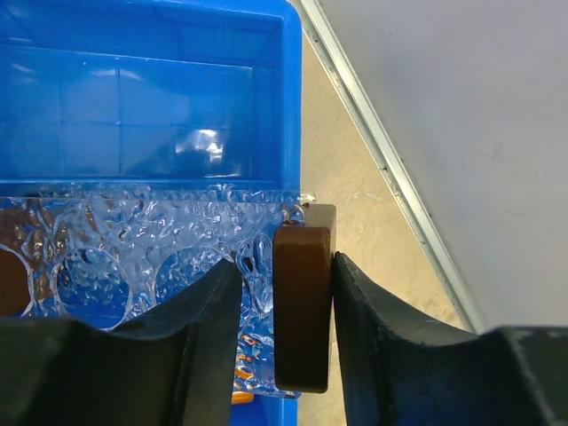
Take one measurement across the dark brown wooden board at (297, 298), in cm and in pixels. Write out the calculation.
Real size ~ 1.9 cm
Opposite edges: (274, 298), (331, 298)
Size in the image = 331 - 274 = 57 px
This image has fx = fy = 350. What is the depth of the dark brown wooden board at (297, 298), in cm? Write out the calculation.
Distance from the camera = focal length * real size / size in the image = 350 * 1.9 / 57 = 11.7 cm
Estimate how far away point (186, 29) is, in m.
0.184
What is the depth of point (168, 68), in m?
0.233
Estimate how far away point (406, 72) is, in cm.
27.0
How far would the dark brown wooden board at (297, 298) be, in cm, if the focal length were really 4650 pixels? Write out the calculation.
Distance from the camera = focal length * real size / size in the image = 4650 * 1.9 / 57 = 155.0 cm
